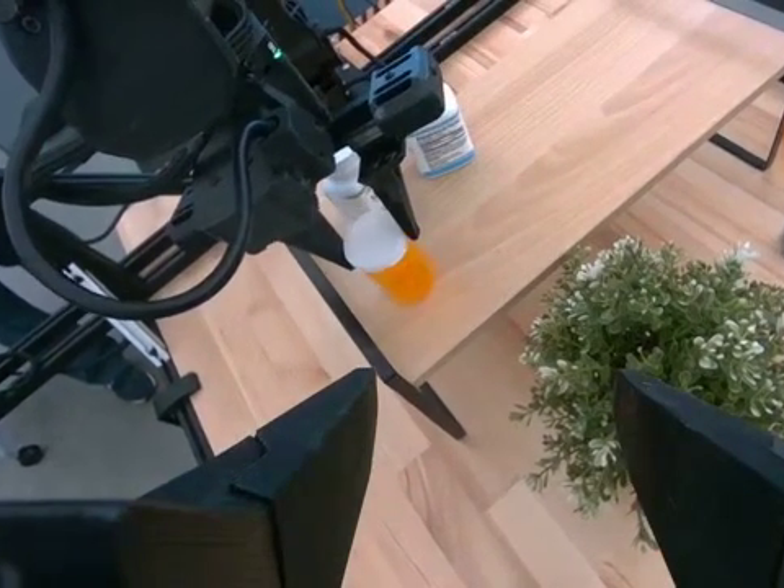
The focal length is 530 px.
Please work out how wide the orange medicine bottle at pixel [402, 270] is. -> 36 mm
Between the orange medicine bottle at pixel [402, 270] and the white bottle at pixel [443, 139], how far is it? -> 122 mm
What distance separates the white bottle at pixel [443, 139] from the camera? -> 423 mm
